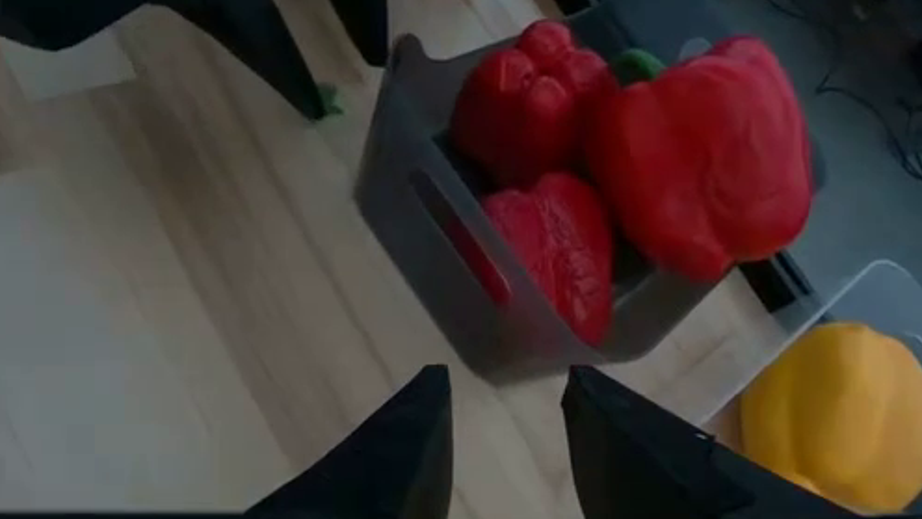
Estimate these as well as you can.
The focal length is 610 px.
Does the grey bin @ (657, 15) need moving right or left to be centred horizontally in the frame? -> Left.
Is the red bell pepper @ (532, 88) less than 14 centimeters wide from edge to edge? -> Yes.
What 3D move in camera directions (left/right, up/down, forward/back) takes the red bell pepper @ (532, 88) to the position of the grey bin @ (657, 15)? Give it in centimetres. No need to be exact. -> Right by 7 centimeters / up by 6 centimeters / forward by 8 centimeters.
